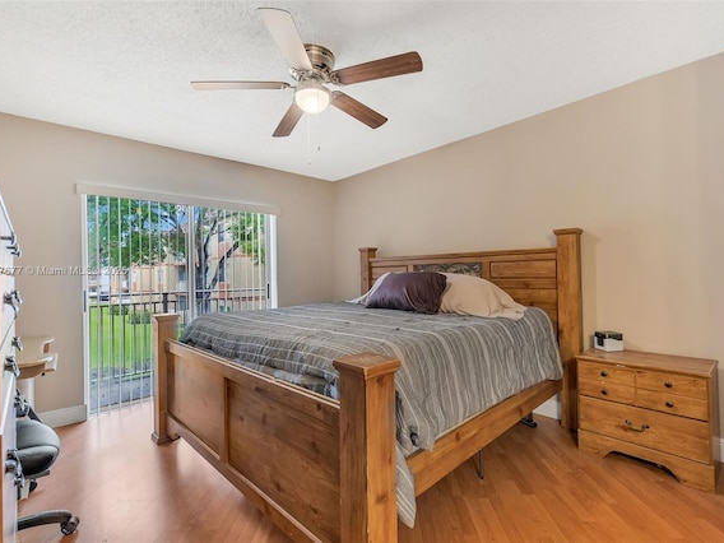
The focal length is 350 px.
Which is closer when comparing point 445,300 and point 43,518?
point 43,518

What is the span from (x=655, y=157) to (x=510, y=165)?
0.99 meters

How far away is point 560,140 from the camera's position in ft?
8.84

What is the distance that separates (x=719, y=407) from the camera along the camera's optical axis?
2048mm

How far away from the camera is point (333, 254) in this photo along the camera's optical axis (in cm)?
483

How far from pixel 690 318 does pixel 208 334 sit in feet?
9.79

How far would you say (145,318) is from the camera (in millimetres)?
3363

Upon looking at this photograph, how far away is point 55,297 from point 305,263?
2393mm

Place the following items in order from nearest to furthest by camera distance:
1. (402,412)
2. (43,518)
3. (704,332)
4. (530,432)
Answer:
(402,412) → (43,518) → (704,332) → (530,432)

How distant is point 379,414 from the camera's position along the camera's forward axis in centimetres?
110

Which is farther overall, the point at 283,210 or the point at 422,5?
the point at 283,210

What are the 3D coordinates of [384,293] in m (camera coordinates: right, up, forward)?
(0.19, -0.18, 2.89)

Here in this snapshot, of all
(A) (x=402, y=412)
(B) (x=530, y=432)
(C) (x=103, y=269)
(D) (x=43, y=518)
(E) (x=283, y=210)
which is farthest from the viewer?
(E) (x=283, y=210)

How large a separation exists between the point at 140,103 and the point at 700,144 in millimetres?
3694

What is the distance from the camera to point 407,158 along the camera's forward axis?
3.87 metres

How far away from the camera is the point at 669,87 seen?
86.6 inches

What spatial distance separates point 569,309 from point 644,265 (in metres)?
0.54

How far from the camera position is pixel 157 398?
8.09ft

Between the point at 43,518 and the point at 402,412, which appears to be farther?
the point at 43,518

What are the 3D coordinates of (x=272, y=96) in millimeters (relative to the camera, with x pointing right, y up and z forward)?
(-618, 1215, 2460)

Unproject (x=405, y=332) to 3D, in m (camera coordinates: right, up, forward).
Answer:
(0.22, -0.30, 1.74)

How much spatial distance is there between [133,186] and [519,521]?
3760 mm

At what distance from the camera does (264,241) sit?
422 centimetres
